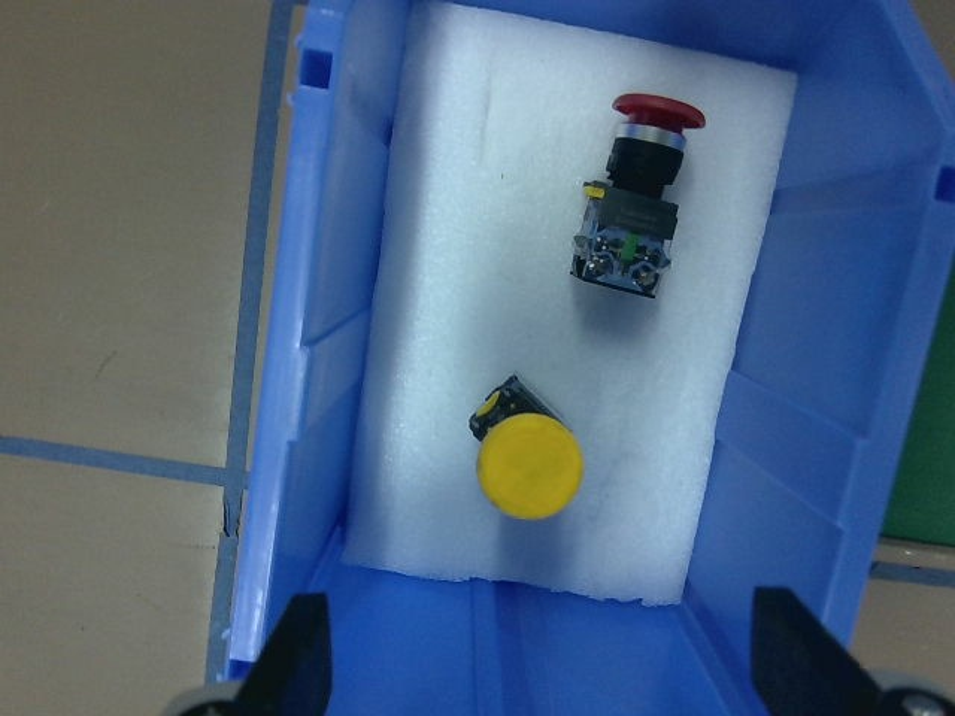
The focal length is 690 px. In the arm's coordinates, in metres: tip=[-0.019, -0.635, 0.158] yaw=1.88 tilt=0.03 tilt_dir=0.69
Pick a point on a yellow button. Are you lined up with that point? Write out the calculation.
Yellow button: at (528, 469)
Where the gripper would land: (515, 487)
Offset right in the image ≈ 0.005 m
Offset up in the image ≈ 0.007 m
Image right, in the arm's axes = (cos(yaw), sin(yaw)) = (cos(1.88), sin(1.88)) = (-0.304, 0.953)
Image up, in the arm's axes = (-sin(yaw), cos(yaw)) = (-0.953, -0.304)
Move = offset right * image right + offset up * image up = 0.005 * (-0.304, 0.953) + 0.007 * (-0.953, -0.304) = (-0.008, 0.003) m
Target = tip + move = (-0.019, -0.635) + (-0.008, 0.003) = (-0.027, -0.632) m
Length of the move = sqrt((-0.008)^2 + 0.003^2) = 0.009 m
Lined up (within 0.02 m)? 0.009 < 0.02, so yes
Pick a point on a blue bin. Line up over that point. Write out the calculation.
Blue bin: at (299, 373)
Where the gripper would land: (515, 487)
Offset right in the image ≈ -0.067 m
Offset up in the image ≈ 0.048 m
Image right, in the arm's axes = (cos(yaw), sin(yaw)) = (cos(1.88), sin(1.88)) = (-0.304, 0.953)
Image up, in the arm's axes = (-sin(yaw), cos(yaw)) = (-0.953, -0.304)
Move = offset right * image right + offset up * image up = -0.067 * (-0.304, 0.953) + 0.048 * (-0.953, -0.304) = (-0.025, -0.078) m
Target = tip + move = (-0.019, -0.635) + (-0.025, -0.078) = (-0.044, -0.713) m
Length of the move = sqrt((-0.025)^2 + (-0.078)^2) = 0.082 m
Lined up to begin with (within 0.02 m)? 0.082 >= 0.02, so no
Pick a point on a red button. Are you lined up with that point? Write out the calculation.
Red button: at (639, 194)
Where the gripper would land: (515, 487)
Offset right in the image ≈ 0.055 m
Offset up in the image ≈ 0.105 m
Image right, in the arm's axes = (cos(yaw), sin(yaw)) = (cos(1.88), sin(1.88)) = (-0.304, 0.953)
Image up, in the arm's axes = (-sin(yaw), cos(yaw)) = (-0.953, -0.304)
Move = offset right * image right + offset up * image up = 0.055 * (-0.304, 0.953) + 0.105 * (-0.953, -0.304) = (-0.117, 0.020) m
Target = tip + move = (-0.019, -0.635) + (-0.117, 0.020) = (-0.136, -0.615) m
Length of the move = sqrt((-0.117)^2 + 0.020^2) = 0.119 m
Lined up (within 0.02 m)? 0.119 >= 0.02, so no
